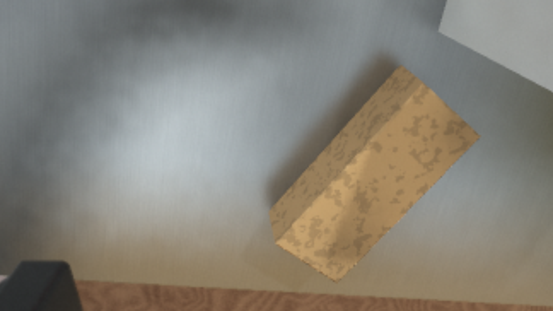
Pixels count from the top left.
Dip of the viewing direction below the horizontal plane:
65°
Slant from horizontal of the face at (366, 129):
90°
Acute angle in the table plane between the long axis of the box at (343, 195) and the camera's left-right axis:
50°
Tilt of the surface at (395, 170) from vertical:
90°
